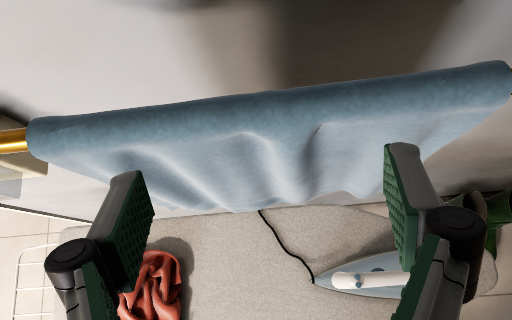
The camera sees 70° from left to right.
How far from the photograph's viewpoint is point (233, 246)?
0.942 m

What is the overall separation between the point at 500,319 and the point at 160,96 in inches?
70.15

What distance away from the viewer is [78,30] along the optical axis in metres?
0.387

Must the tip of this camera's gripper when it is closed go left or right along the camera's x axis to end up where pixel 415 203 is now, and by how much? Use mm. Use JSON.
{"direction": "right", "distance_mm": 47}

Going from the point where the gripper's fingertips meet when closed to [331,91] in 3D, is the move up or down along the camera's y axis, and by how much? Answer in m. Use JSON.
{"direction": "up", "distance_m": 0.053}

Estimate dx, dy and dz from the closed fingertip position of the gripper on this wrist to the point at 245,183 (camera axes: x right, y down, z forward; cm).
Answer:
(-1.3, 1.1, 20.3)

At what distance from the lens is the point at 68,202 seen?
48.72 inches

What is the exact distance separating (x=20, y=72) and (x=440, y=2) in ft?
1.637

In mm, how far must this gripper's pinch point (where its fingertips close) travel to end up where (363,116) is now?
96

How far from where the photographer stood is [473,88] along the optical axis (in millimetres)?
207

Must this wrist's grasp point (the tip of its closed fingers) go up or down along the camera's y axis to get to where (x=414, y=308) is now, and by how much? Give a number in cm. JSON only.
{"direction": "down", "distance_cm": 2.1}

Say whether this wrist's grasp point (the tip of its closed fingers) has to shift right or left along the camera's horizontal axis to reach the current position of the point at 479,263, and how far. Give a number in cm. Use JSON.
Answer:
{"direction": "right", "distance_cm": 6.0}

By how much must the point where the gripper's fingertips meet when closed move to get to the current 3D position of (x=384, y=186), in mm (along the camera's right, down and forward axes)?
(52, -1, -2)

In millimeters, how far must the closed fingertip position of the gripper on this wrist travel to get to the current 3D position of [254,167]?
170

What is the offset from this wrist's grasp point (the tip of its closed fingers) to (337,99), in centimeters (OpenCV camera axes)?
(4.5, -4.8, 5.6)

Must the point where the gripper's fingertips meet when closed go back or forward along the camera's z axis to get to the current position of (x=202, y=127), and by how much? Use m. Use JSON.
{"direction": "forward", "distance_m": 0.066}

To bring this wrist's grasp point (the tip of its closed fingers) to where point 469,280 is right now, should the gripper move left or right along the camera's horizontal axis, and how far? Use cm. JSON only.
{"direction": "right", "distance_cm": 5.8}

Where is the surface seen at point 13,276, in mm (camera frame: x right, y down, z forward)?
(-1269, 610, 1905)

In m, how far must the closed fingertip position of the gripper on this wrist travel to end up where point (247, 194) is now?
0.249

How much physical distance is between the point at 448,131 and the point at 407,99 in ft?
0.238
